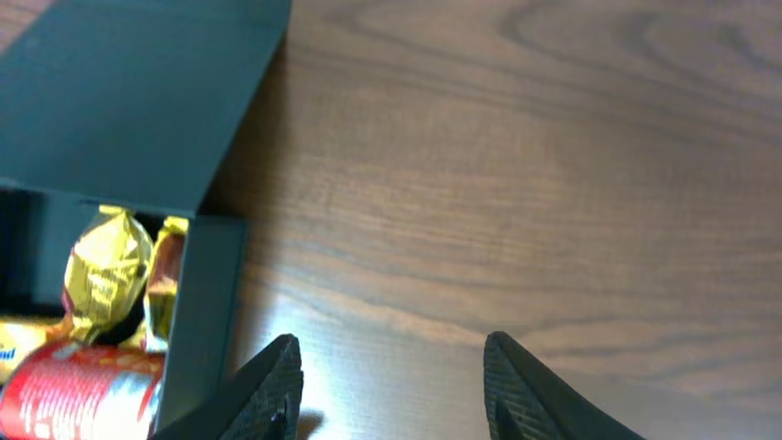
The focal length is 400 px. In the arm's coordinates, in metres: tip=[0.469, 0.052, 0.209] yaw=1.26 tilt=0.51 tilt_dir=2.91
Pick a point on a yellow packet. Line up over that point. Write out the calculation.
Yellow packet: pixel (106, 270)
Going straight down, the gripper lands at: (400, 284)
Offset right in the picture ≈ -0.220 m
Offset up in the picture ≈ 0.010 m
Picture right, in the arm's axes = (cos(yaw), sin(yaw)) = (cos(1.26), sin(1.26)) = (0.306, 0.952)
Picture up, in the arm's axes = (-sin(yaw), cos(yaw)) = (-0.952, 0.306)
Move = offset right × picture right + offset up × picture up = -0.220 × (0.306, 0.952) + 0.010 × (-0.952, 0.306) = (-0.077, -0.206) m
New position = tip + move = (0.469, 0.052) + (-0.077, -0.206) = (0.392, -0.154) m
Length of the move = √((-0.077)² + (-0.206)²) = 0.220 m
Lined up before the move (within 0.02 m)? 0.220 ≥ 0.02, so no
